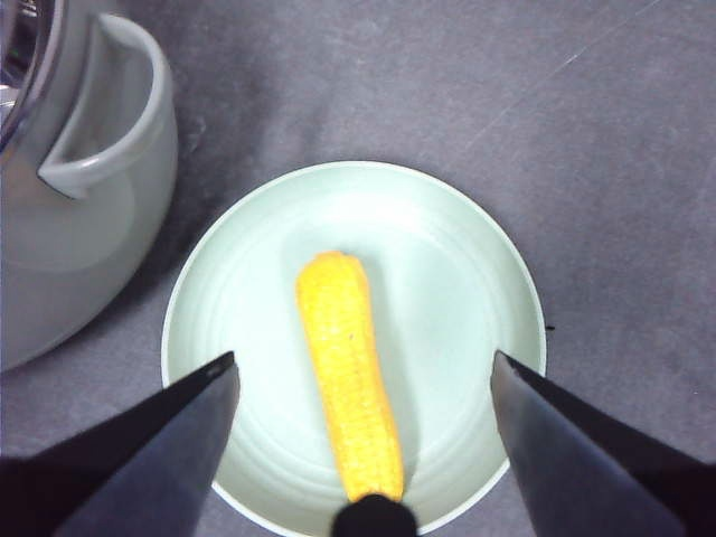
Is distance camera to the spot at (x=330, y=228) smaller than 0.4 m? Reply YES or NO.
YES
Tell me the depth offset from the spot at (x=627, y=445) to the spot at (x=56, y=322). I need it in m. Digits only.
0.158
how far away is the spot at (x=128, y=383) from the camera in this shot
I need it in m. Digits only.
0.286
How far apart are the spot at (x=56, y=322) and the spot at (x=128, y=383) in real space, point to point, in m? Digits only.
0.059
how far the spot at (x=443, y=424) from the spot at (x=621, y=199)
I need it in m. Digits only.
0.176
Depth estimate for the spot at (x=443, y=424), please. I need it in m. Digits only.
0.276
Looking at this photo, what's the depth of the spot at (x=621, y=199), in m? Digits only.
0.313
